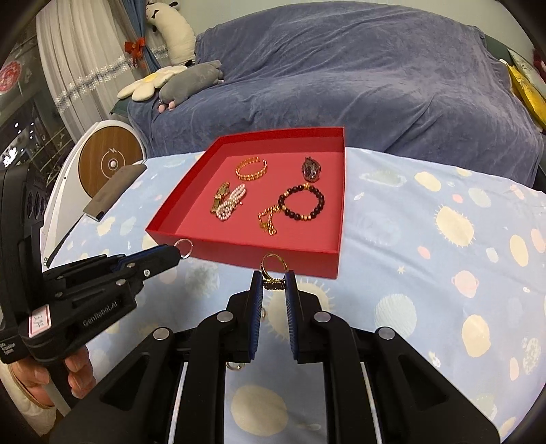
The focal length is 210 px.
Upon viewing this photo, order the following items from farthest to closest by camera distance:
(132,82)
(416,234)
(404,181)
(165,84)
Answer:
(132,82) > (165,84) > (404,181) > (416,234)

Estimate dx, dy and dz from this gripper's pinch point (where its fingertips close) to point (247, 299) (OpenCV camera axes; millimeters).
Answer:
(-13, 1, -33)

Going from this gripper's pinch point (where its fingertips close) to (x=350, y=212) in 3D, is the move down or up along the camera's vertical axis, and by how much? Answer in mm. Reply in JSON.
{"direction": "up", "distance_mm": 48}

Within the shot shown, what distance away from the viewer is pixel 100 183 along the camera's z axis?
84.2cm

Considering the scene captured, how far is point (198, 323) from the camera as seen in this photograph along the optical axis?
0.641 ft

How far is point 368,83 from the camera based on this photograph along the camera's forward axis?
0.61 metres

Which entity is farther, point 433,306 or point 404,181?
point 404,181

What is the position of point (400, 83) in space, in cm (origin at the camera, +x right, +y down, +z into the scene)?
(50.2, -54.3, 58.1)

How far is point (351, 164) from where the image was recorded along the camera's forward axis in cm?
30.9

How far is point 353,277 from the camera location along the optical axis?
195 mm

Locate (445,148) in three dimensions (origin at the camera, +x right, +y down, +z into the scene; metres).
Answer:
(0.622, -0.264, 0.532)

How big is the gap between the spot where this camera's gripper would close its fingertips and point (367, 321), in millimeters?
106

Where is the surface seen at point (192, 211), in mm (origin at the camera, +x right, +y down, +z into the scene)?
(-130, -17, 321)

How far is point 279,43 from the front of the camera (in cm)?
85.8

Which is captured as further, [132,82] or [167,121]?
[132,82]

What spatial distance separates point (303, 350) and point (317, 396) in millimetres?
124

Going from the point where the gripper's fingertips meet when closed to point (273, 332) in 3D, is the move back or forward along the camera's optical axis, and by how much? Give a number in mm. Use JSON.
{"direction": "forward", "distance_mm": 48}

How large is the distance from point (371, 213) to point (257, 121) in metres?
0.70

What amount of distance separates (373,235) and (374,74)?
860mm

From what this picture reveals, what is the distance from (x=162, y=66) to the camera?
1.25 meters

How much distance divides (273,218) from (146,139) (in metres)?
1.21

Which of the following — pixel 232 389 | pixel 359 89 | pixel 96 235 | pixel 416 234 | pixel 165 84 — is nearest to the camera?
pixel 232 389

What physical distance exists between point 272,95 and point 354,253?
0.74 m

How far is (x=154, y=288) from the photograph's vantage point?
9.27 inches

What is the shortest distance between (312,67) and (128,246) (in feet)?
3.51

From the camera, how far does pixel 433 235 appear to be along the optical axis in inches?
7.82
